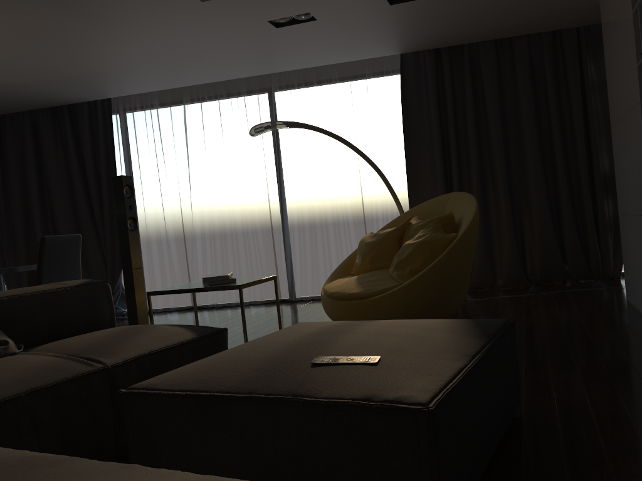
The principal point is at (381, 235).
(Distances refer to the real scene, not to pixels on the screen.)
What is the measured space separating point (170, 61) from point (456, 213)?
3.07m

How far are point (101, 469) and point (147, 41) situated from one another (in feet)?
14.0

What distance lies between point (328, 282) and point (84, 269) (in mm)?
3815

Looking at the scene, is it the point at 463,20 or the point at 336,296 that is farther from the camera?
the point at 463,20

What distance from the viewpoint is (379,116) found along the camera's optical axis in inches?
241

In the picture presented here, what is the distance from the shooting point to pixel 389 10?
4411 mm

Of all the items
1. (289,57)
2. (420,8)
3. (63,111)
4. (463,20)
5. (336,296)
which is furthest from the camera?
(63,111)

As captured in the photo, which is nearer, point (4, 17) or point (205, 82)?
point (4, 17)

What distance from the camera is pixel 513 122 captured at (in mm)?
5656

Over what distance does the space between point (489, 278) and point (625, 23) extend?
2.90 metres

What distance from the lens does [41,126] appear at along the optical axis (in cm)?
655

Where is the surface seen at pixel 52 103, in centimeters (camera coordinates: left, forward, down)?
(365, 612, -147)

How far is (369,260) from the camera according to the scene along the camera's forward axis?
4241 mm

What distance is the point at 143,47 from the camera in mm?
4692

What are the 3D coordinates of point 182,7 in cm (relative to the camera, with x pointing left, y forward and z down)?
(143, 396, -163)

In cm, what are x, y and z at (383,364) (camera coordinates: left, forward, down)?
(0, 160, 38)

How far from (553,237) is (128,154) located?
502 cm

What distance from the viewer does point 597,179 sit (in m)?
5.44

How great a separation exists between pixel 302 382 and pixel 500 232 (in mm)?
4407

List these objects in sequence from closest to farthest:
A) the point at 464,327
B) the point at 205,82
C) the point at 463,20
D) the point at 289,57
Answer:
the point at 464,327 → the point at 463,20 → the point at 289,57 → the point at 205,82

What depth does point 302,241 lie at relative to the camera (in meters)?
6.32

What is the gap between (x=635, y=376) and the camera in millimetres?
2555

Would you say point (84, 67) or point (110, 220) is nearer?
point (84, 67)
